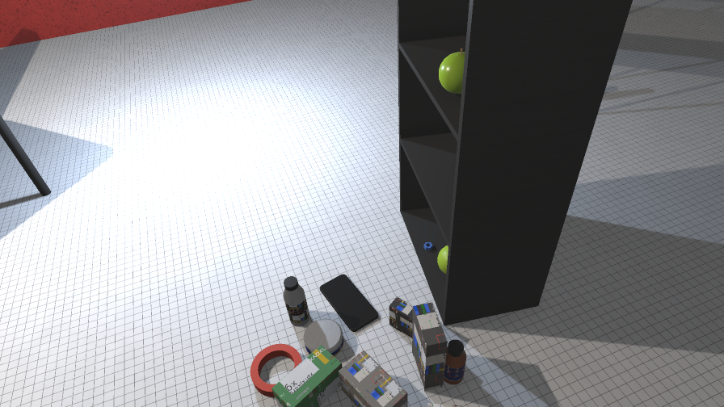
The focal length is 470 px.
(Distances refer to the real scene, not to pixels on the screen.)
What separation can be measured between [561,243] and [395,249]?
1.400 ft

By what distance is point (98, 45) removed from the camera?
240.2 cm

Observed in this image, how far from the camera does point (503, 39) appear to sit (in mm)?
626

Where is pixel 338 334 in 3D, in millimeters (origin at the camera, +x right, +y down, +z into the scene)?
(-49, 282, 1015)

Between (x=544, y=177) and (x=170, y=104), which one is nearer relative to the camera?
(x=544, y=177)

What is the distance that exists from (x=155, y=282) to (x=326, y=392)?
0.560m

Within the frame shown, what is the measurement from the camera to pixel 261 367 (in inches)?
39.40

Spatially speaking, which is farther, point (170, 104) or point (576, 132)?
point (170, 104)

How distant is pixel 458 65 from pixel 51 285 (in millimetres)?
1145

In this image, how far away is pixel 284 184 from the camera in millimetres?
1466

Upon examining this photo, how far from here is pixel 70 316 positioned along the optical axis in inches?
44.86

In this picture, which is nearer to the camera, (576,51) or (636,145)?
(576,51)

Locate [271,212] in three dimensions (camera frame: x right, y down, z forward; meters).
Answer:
(-0.264, 0.027, 1.372)

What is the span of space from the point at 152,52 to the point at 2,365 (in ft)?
5.461

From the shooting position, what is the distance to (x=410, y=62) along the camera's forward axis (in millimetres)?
940

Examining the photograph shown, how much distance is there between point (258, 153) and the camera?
1602mm

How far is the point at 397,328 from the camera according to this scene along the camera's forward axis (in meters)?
1.049
